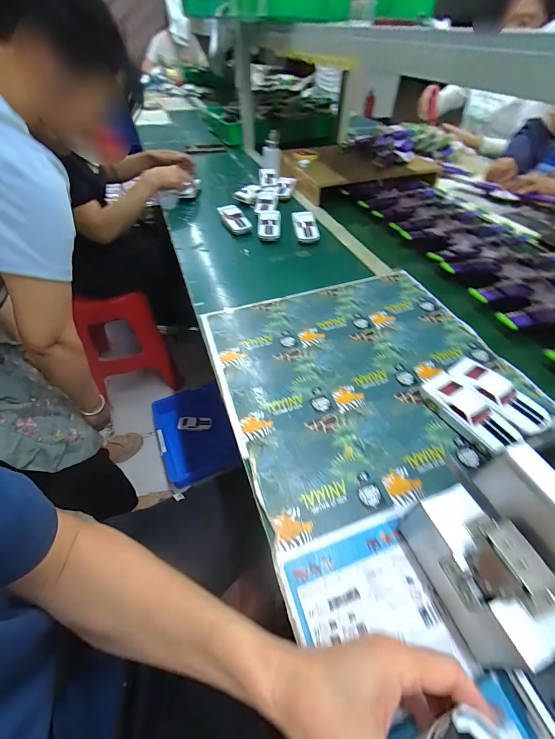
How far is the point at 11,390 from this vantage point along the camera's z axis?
0.614 m

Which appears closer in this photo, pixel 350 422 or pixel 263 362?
pixel 350 422

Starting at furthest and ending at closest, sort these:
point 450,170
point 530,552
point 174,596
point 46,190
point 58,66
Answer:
point 450,170
point 58,66
point 46,190
point 174,596
point 530,552

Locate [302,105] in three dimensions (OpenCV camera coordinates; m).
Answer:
(0.114, -1.224, 1.435)

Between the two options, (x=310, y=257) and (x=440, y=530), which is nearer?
(x=440, y=530)

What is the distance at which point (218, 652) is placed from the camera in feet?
0.782

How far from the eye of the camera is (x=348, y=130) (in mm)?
1567

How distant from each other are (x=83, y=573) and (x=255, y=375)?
316 mm

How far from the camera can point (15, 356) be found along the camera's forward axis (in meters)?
0.706

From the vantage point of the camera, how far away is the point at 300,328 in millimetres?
581

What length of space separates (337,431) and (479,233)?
2.173ft

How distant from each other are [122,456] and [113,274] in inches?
31.42

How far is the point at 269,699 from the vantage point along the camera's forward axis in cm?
21.0

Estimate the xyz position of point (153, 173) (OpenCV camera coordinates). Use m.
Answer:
(-0.350, -0.552, 0.872)

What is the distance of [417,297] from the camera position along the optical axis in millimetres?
625

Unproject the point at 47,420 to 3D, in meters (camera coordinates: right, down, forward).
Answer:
(-0.464, 0.104, 0.627)

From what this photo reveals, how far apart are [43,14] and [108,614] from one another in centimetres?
86.4

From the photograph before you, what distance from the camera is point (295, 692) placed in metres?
0.207

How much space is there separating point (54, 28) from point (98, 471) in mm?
942

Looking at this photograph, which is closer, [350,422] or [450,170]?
[350,422]

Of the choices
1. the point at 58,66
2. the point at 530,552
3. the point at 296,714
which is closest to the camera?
the point at 296,714

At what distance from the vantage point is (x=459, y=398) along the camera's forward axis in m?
0.420

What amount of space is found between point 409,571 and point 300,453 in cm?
17.1
